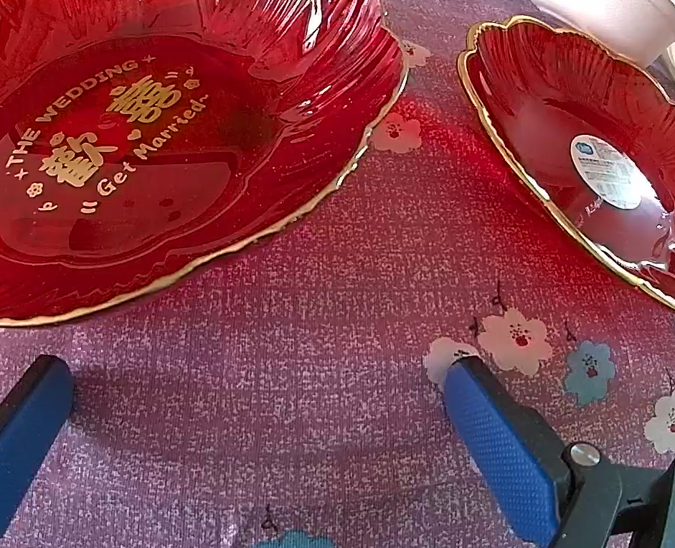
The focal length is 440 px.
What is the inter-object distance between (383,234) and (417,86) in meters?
0.080

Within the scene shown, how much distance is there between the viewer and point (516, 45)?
18.0 centimetres

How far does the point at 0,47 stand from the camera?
0.441 feet

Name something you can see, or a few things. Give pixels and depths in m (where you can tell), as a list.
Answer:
- table (261, 334): 0.119 m
- smaller red plate (599, 156): 0.178 m
- large red glass plate (117, 134)

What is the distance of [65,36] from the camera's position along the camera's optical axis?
0.155 meters

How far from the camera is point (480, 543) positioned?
99 mm

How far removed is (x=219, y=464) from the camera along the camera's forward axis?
10.1 cm

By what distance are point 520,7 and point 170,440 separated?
30.8cm

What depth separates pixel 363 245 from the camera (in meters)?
0.137

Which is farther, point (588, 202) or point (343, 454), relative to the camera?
point (588, 202)

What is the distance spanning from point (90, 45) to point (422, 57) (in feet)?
0.522

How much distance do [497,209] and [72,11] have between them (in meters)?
0.206

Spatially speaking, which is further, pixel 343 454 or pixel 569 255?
pixel 569 255

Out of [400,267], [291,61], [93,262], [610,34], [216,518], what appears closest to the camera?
[216,518]

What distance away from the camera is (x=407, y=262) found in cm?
13.7

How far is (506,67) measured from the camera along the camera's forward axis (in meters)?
0.176

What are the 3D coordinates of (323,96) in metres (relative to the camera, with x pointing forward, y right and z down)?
(0.143, -0.003, -0.061)

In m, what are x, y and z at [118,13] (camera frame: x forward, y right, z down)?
(0.161, -0.099, -0.122)
